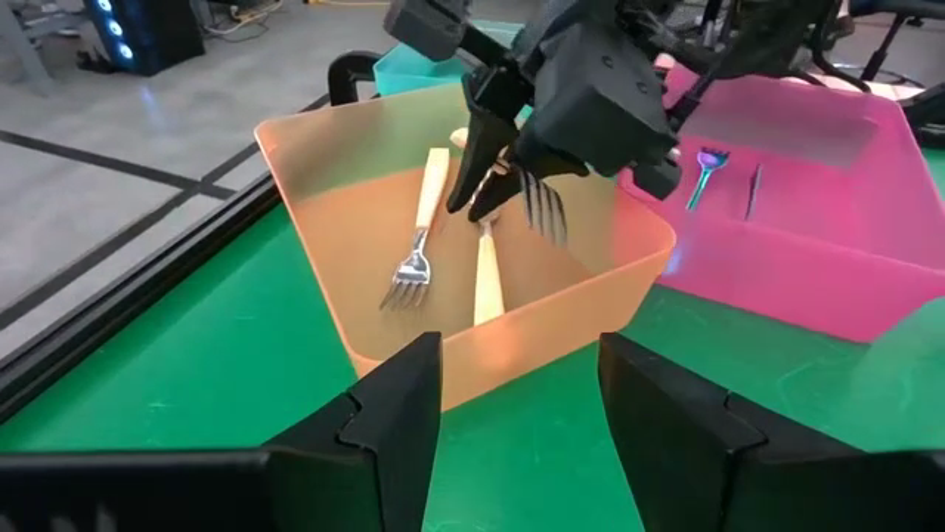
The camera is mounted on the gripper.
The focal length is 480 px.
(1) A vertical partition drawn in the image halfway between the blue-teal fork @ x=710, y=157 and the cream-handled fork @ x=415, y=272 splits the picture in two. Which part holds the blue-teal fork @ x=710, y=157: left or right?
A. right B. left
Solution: A
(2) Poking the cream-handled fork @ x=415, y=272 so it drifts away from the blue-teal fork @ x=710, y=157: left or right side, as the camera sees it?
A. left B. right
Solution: B
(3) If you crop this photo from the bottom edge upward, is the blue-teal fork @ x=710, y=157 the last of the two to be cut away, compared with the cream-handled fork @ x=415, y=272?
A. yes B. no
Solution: A
